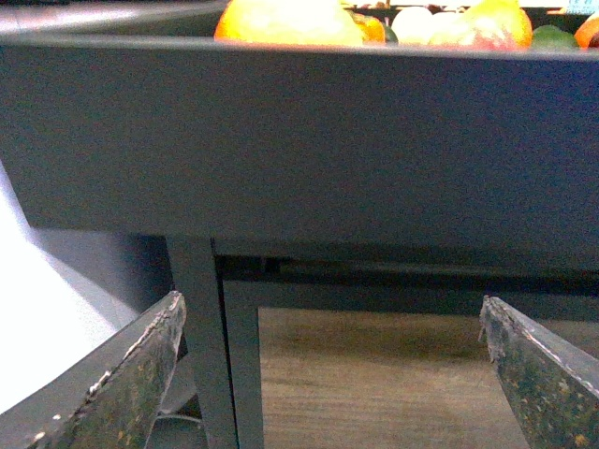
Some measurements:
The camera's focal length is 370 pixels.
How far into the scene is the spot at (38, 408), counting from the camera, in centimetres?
The spot at (38, 408) appears at a camera distance of 6.0 cm.
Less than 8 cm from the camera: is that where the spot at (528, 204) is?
nope
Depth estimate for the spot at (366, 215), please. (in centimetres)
The distance between the lens and the spot at (366, 215) is 18.7 cm.
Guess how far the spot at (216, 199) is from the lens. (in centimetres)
The spot at (216, 199) appears at a camera distance of 18.6 cm.
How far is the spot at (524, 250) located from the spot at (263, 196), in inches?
The direct distance between the spot at (524, 250) and the spot at (263, 196) works out to 5.5 in.
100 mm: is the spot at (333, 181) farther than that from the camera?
yep
